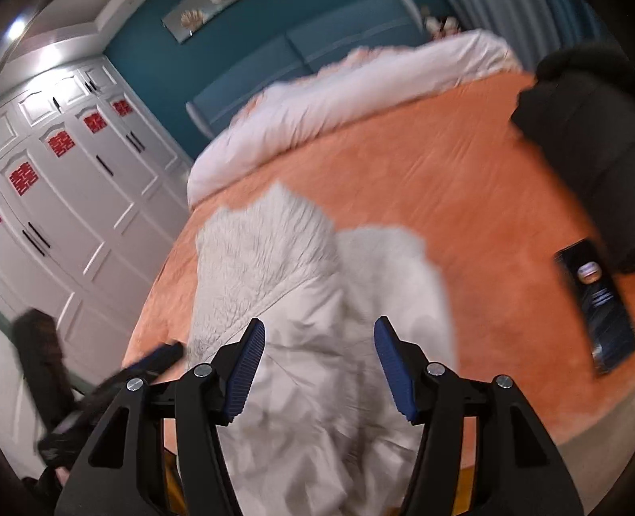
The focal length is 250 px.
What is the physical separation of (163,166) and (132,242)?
83.0 cm

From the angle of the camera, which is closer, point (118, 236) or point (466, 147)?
point (466, 147)

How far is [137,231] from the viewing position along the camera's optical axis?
1400 millimetres

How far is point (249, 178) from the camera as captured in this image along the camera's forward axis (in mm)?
1029

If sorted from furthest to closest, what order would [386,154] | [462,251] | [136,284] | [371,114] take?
[136,284] → [371,114] → [386,154] → [462,251]

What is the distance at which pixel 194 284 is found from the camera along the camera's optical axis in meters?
0.634

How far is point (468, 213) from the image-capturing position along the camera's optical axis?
31.3 centimetres

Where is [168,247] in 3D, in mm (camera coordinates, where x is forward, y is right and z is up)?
(1620, -1123, 81)

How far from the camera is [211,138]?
1.736m

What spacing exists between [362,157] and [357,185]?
13.6 centimetres

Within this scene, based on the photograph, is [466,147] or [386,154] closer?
[466,147]

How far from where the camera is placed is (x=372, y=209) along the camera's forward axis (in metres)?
0.439

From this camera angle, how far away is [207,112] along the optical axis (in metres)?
1.600

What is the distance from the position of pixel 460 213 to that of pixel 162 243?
1858 mm

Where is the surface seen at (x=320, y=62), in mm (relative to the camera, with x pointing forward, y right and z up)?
(1318, 16, 1348)

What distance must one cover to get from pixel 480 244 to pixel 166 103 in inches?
98.84

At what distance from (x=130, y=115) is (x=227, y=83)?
98.9 centimetres

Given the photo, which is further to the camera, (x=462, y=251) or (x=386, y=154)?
(x=386, y=154)

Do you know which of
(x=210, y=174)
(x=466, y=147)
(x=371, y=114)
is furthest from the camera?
(x=210, y=174)

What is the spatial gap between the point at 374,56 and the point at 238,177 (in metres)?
1.087

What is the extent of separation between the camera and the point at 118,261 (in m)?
1.199

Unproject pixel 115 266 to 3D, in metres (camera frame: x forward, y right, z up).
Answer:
(1.167, -1.263, -0.055)

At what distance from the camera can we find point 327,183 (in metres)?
0.593
